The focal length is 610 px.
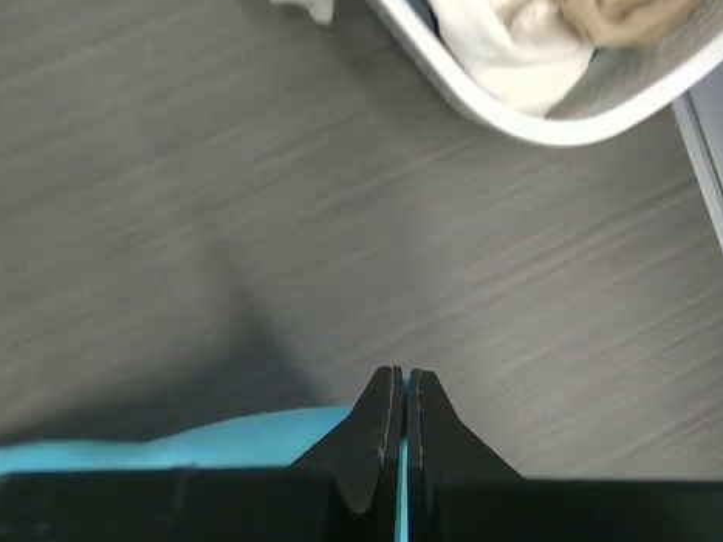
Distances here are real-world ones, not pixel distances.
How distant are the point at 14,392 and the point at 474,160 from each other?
293mm

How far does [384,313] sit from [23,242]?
0.662 ft

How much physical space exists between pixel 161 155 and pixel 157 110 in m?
0.025

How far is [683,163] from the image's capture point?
384mm

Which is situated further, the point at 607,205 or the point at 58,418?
the point at 607,205

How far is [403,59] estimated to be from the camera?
0.366m

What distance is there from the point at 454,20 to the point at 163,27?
17.6cm

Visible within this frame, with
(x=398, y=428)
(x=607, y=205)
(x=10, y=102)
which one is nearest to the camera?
(x=398, y=428)

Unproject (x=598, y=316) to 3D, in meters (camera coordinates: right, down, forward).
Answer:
(0.153, 0.029, 0.378)

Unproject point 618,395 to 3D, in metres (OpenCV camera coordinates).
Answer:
(0.169, 0.082, 0.380)

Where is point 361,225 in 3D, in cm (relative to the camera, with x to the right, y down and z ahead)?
(0.1, -2.7, 36.3)

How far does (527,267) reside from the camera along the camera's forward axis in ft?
1.225

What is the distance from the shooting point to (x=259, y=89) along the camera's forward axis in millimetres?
358

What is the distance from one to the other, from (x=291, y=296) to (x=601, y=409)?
21.2cm

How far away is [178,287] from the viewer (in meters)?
0.354

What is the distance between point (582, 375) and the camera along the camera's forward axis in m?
0.377

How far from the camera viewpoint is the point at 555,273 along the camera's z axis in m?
0.375

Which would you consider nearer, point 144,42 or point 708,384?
point 144,42

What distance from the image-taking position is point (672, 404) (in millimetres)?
384

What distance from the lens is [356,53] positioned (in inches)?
14.30

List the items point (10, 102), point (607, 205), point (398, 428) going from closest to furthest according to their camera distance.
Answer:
1. point (398, 428)
2. point (10, 102)
3. point (607, 205)

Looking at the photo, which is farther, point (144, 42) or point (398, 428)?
point (144, 42)

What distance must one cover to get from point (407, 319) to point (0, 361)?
0.227 m
